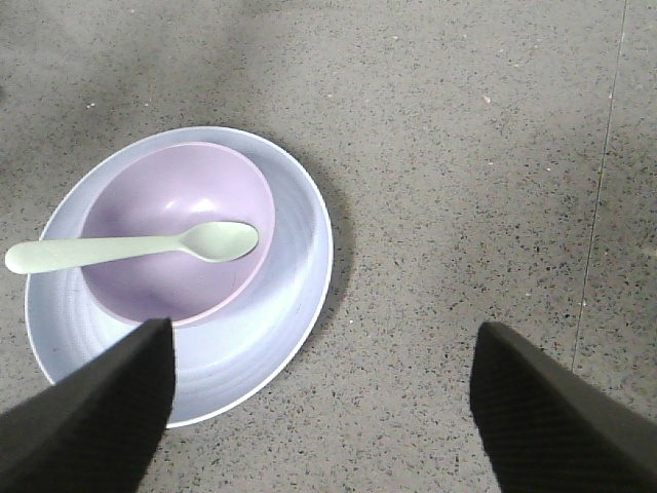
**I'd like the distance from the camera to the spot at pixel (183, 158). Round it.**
The spot at pixel (183, 158) sits about 38 cm away.

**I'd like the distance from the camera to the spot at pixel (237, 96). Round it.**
The spot at pixel (237, 96) sits about 46 cm away.

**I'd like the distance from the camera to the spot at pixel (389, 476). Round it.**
The spot at pixel (389, 476) sits about 31 cm away.

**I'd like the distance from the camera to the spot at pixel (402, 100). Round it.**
The spot at pixel (402, 100) sits about 43 cm away.

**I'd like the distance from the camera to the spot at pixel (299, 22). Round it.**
The spot at pixel (299, 22) sits about 49 cm away.

